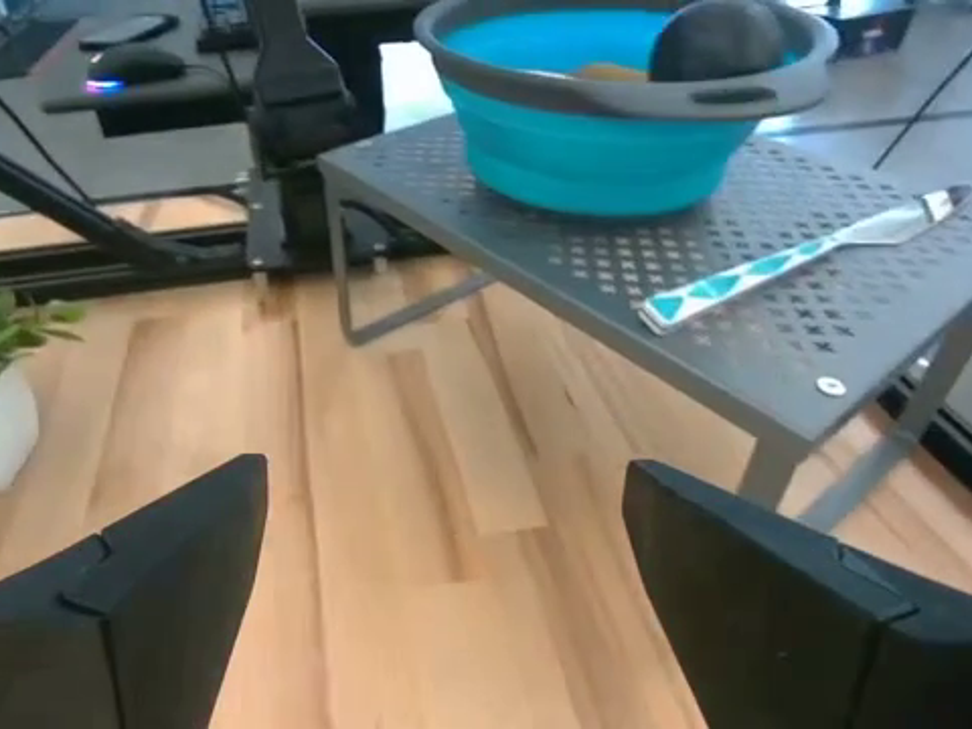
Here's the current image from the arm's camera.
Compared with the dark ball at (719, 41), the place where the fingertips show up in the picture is lower.
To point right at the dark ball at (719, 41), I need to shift 14 centimetres right and 9 centimetres up.
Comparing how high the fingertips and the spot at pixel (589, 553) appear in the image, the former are higher.
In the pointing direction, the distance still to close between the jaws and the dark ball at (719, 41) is 24 centimetres.
